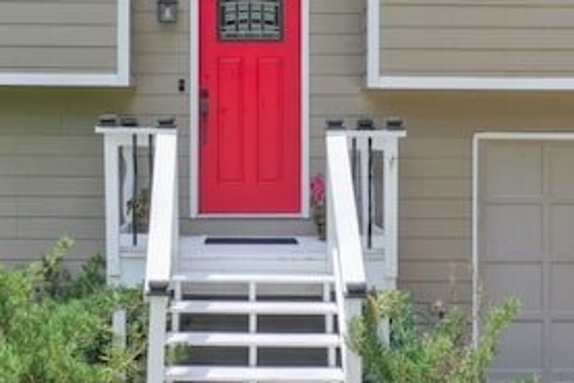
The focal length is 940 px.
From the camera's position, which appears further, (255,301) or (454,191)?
(454,191)

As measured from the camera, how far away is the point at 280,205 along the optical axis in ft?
24.5

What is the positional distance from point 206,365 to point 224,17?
108 inches

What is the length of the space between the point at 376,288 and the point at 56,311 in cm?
217

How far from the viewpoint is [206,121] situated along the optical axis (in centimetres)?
739

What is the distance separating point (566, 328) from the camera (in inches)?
302

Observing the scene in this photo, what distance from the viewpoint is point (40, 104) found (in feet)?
23.3

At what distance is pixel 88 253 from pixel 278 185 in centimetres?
157

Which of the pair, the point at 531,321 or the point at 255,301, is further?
the point at 531,321

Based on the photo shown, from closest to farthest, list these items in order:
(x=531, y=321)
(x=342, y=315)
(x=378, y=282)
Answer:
(x=342, y=315) < (x=378, y=282) < (x=531, y=321)

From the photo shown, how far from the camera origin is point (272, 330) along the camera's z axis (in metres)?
6.39

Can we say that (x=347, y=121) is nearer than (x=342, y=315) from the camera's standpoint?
No

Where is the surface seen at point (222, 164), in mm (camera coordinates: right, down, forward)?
(-510, -215, 7427)

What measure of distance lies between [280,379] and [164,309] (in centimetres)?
78

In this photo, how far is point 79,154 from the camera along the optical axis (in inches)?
281

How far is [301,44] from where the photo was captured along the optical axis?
739 centimetres

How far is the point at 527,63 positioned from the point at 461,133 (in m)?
0.78

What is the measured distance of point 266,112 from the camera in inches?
293

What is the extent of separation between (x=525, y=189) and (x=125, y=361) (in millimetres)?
3753

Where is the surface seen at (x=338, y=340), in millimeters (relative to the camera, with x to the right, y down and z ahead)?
(302, 878, 5621)

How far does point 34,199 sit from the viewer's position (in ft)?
23.3

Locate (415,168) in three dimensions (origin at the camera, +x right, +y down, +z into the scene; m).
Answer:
(0.99, -0.18, 7.32)

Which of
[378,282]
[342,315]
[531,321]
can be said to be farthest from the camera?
[531,321]
